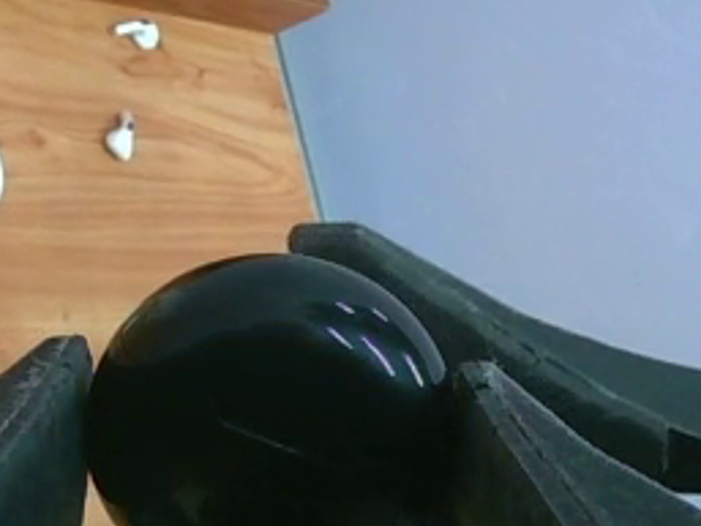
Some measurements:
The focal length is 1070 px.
the glossy black round charging case @ x=265, y=434 distance from lens:
131 millimetres.
point x=601, y=385 distance from lens:
190 millimetres.
point x=636, y=211 distance from lens:
739 millimetres.
point x=658, y=257 distance from lens:
733 millimetres.
